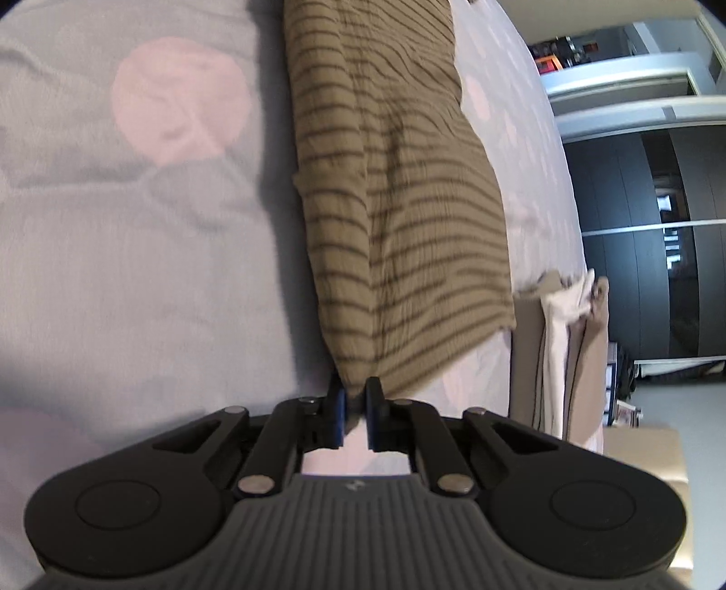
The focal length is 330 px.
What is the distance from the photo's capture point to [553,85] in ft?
8.670

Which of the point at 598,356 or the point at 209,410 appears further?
the point at 598,356

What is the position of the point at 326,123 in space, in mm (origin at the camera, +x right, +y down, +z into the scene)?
(-14, -80, 133)

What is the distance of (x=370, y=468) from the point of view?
0.189 metres

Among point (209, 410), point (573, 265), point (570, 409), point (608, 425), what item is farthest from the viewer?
point (608, 425)

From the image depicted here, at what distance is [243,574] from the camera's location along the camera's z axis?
35 mm

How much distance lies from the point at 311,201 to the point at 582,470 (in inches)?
5.00

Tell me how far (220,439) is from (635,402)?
2.418 meters

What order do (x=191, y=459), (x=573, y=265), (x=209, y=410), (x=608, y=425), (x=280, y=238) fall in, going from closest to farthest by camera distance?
(x=191, y=459)
(x=209, y=410)
(x=280, y=238)
(x=573, y=265)
(x=608, y=425)

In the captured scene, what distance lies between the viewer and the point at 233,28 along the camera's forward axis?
0.429ft

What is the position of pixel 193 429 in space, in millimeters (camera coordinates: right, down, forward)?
(-42, 32, 77)

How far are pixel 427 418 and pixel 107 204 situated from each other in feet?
0.435

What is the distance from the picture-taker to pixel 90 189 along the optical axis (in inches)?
3.60

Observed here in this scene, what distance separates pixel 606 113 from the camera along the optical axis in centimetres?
160.1

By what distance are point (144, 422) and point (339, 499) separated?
0.092m

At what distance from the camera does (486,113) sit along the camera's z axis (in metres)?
0.398

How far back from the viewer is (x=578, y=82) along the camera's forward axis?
7.987 feet

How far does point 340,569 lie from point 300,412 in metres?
0.060

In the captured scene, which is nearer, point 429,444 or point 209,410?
point 429,444

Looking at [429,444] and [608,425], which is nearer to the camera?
[429,444]

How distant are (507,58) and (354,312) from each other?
89.0cm

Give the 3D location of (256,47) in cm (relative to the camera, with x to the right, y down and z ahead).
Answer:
(-5.6, -14.4, 14.2)

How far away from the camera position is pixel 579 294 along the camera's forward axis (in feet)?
1.296
